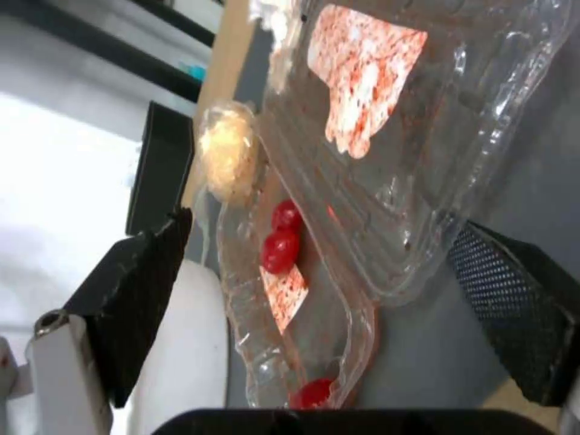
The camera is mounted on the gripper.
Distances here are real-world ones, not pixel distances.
The Euclidean distance from the spot at (87,304) to the spot at (547,343) measures 11 centimeters.
Relative to the camera, the spot at (260,46) sits at a depth of 34 centimeters.
The spot at (199,295) is at a depth of 29 centimeters.
Going straight from the spot at (406,183) to the spot at (260,46) covers 26 centimeters.
The spot at (143,180) and the spot at (316,290) are 52 centimeters apart.
